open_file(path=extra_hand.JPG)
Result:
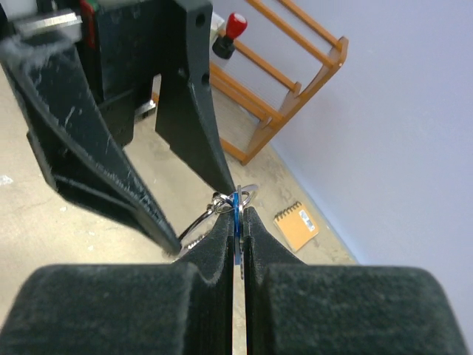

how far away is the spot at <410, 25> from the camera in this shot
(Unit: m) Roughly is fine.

0.50 m

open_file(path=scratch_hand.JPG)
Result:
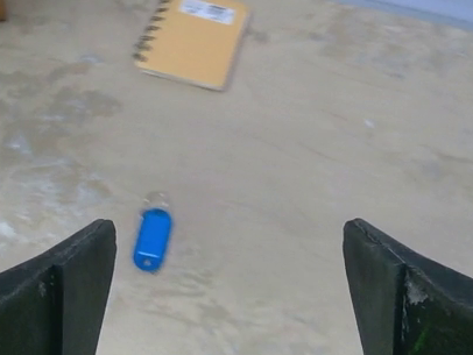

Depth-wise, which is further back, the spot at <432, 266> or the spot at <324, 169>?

the spot at <324, 169>

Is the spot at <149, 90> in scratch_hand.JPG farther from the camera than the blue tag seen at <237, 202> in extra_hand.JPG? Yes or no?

yes

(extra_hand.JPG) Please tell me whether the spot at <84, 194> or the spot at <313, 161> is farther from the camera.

the spot at <313, 161>

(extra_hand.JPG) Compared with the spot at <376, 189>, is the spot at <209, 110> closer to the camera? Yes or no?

yes

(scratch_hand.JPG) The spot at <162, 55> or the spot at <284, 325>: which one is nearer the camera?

the spot at <284, 325>

